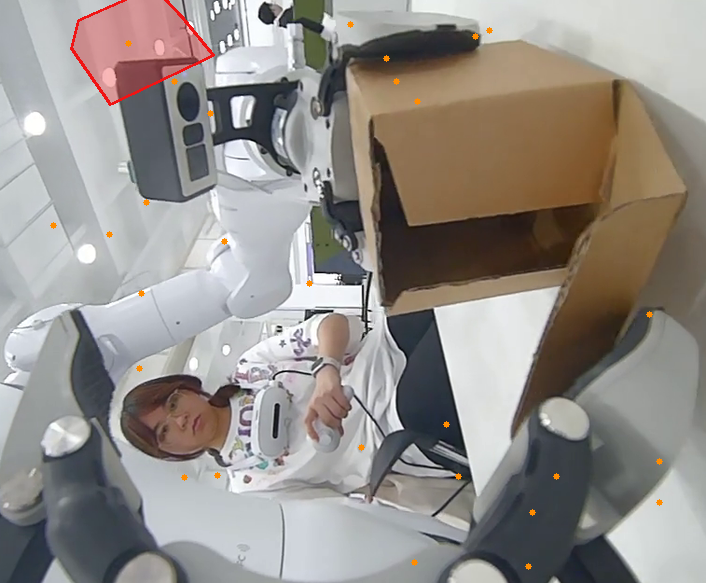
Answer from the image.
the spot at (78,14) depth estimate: 507 cm.
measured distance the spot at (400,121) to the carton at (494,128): 3 cm.
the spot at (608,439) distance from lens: 8 cm.
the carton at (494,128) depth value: 13 cm.
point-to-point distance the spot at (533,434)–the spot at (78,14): 700 cm.
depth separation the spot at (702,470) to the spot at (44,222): 476 cm.
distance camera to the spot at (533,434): 8 cm.
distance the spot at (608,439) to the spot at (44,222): 609 cm.
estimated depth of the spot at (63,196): 530 cm.
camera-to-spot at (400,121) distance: 13 cm.
